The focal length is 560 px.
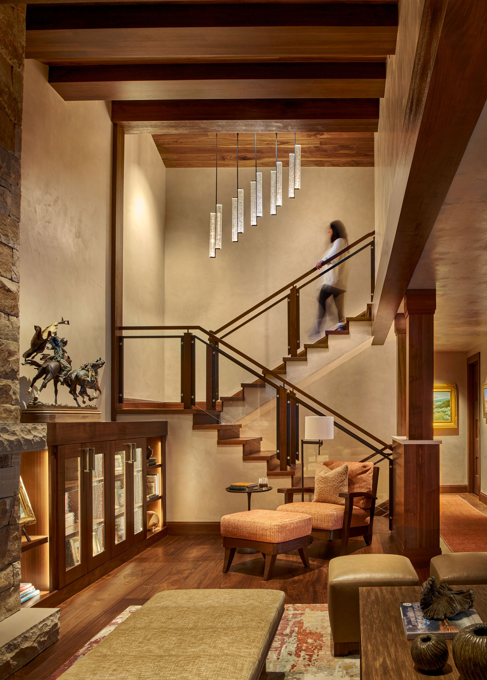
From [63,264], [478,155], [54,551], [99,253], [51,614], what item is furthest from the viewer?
[99,253]

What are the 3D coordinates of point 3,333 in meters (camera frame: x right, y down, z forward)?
(-1.42, -0.04, 3.32)

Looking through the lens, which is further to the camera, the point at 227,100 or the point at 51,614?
the point at 227,100

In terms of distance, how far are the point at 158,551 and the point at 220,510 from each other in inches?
39.9

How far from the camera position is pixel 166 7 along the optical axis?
4.12 meters

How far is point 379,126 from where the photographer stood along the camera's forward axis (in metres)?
5.36

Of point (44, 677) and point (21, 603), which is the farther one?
point (21, 603)

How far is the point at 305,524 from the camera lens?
199 inches

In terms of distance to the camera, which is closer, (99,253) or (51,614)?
(51,614)

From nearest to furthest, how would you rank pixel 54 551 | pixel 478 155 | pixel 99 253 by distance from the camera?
pixel 478 155, pixel 54 551, pixel 99 253

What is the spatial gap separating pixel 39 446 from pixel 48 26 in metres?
3.11

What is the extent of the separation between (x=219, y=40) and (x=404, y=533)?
4.55m

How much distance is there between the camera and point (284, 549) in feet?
15.7

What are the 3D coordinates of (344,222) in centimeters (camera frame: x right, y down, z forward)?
(170, -198, 944)

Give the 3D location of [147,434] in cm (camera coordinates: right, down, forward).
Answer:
(-103, 102, 605)

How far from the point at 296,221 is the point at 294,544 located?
5994mm

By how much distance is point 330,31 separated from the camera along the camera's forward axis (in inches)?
165

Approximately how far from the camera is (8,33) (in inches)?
138

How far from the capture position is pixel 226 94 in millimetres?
5387

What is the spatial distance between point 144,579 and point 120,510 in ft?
2.50

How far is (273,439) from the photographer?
657 cm

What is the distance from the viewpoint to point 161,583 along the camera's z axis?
4.66 m

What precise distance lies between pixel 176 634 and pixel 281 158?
8100mm
